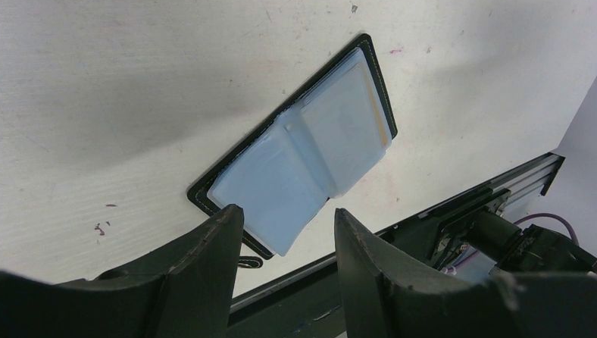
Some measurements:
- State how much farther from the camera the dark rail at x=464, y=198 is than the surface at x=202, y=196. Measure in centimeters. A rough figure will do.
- 27 centimeters
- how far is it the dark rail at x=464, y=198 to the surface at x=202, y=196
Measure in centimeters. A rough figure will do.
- 41 centimeters
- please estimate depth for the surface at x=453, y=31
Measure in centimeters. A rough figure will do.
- 28 centimeters
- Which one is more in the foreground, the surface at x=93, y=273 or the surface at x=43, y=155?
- The surface at x=43, y=155
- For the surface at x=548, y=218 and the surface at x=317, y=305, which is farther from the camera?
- The surface at x=548, y=218
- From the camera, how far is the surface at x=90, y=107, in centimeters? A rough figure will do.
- 15 centimeters
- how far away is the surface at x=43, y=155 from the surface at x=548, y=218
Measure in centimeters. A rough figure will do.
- 86 centimeters
